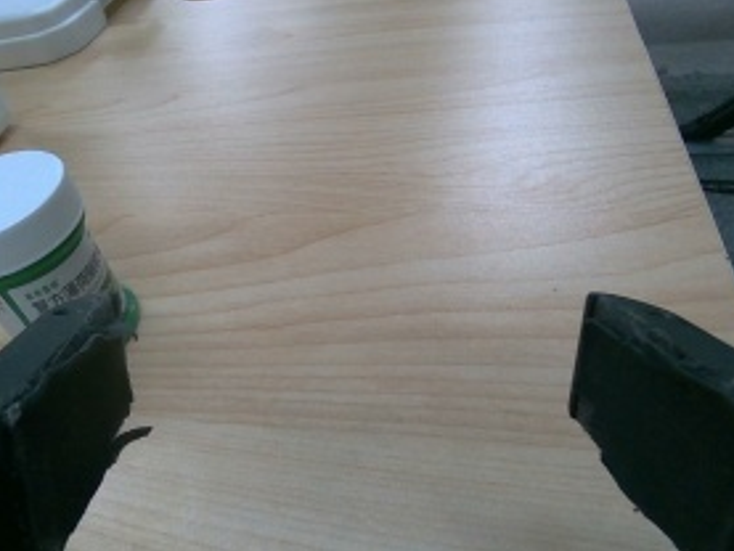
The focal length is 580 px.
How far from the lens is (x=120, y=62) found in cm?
32.7

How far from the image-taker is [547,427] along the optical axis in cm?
13.6

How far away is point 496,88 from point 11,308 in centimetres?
20.2

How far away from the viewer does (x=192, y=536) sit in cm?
12.3

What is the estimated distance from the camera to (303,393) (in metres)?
0.149

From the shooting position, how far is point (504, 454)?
132mm

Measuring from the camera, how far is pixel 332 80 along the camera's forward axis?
0.274 metres

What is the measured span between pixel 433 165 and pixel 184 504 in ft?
0.471

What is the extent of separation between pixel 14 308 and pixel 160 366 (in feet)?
0.136

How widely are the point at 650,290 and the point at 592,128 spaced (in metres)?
0.082

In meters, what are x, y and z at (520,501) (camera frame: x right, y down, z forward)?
(0.032, 0.048, 0.124)

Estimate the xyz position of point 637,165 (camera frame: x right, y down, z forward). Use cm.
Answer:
(8.8, -3.6, 20.2)

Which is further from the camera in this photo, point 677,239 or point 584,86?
point 584,86

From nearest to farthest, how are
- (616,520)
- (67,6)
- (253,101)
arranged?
(616,520)
(253,101)
(67,6)

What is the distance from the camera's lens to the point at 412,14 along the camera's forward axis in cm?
31.9

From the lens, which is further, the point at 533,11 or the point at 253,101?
the point at 533,11

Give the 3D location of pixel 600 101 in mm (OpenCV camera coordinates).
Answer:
(88, -66, 233)

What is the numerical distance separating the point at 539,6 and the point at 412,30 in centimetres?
6.4

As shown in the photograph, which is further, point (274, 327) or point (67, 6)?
point (67, 6)

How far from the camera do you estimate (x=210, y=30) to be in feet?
1.129

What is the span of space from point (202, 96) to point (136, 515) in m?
0.212

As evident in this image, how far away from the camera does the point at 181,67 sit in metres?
0.311

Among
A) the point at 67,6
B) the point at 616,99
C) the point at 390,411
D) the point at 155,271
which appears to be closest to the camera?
the point at 390,411
